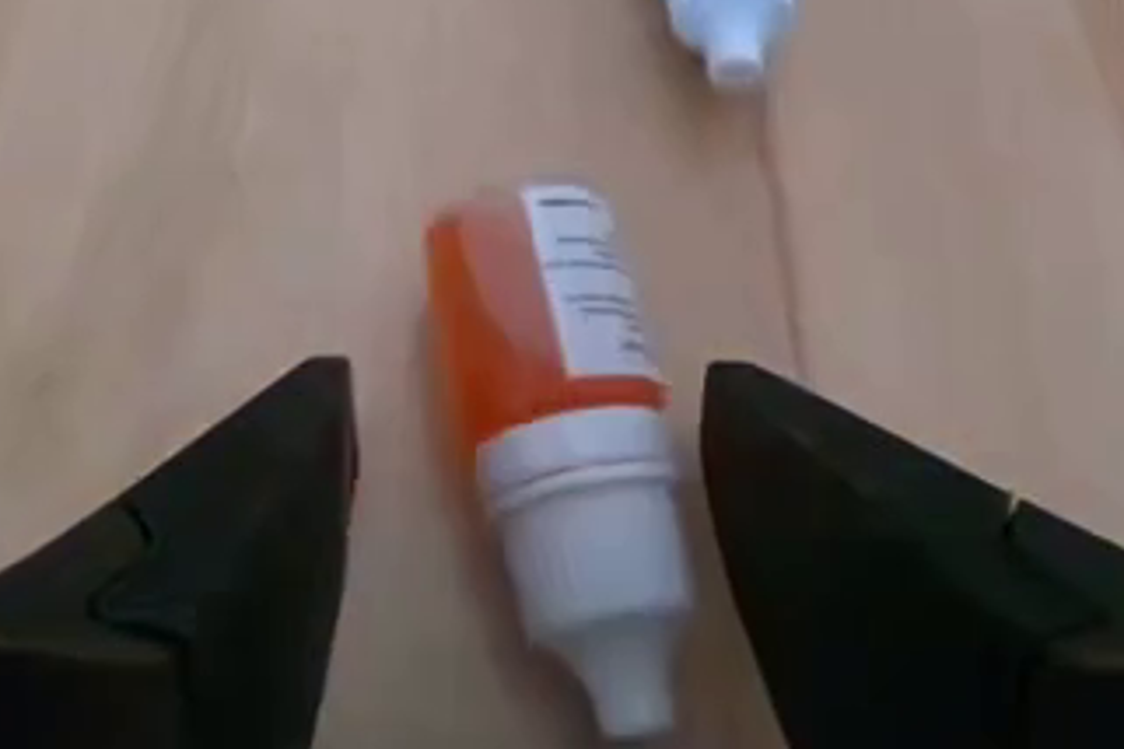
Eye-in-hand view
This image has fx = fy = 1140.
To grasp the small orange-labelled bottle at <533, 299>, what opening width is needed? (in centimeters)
1.7 centimeters
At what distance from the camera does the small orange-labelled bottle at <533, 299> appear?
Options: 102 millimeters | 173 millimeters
102 millimeters
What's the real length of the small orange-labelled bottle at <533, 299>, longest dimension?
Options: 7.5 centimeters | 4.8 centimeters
4.8 centimeters
